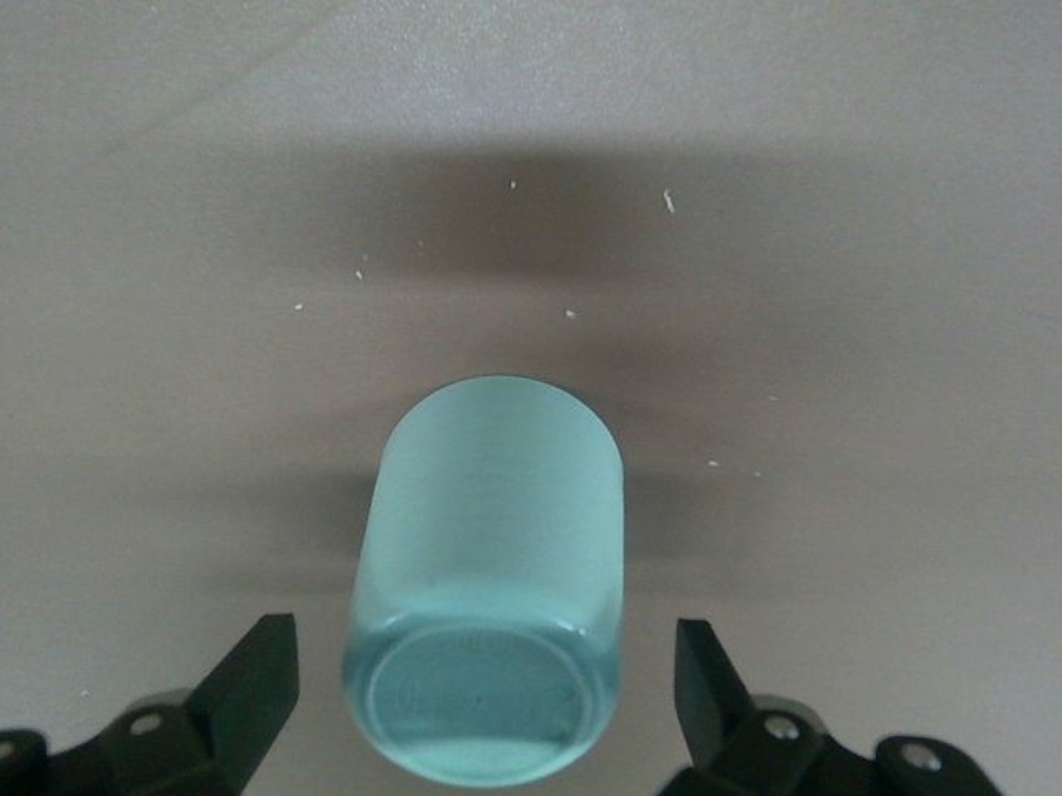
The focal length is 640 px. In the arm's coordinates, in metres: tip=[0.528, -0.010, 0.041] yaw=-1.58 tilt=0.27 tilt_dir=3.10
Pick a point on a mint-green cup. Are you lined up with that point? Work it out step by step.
Mint-green cup: at (487, 602)
Where the gripper would land: (492, 634)
Gap right in the image: about 0.003 m
Gap up in the image: about 0.039 m
Image right, in the arm's axes = (cos(yaw), sin(yaw)) = (cos(-1.58), sin(-1.58)) = (-0.009, -1.000)
Image up, in the arm's axes = (-sin(yaw), cos(yaw)) = (1.000, -0.009)
Move = gap right * image right + gap up * image up = 0.003 * (-0.009, -1.000) + 0.039 * (1.000, -0.009) = (0.039, -0.003) m
New position = tip + move = (0.528, -0.010) + (0.039, -0.003) = (0.567, -0.013) m
Distance to move = sqrt(0.039^2 + (-0.003)^2) = 0.039 m
Lined up (within 0.02 m)? 0.039 >= 0.02, so no
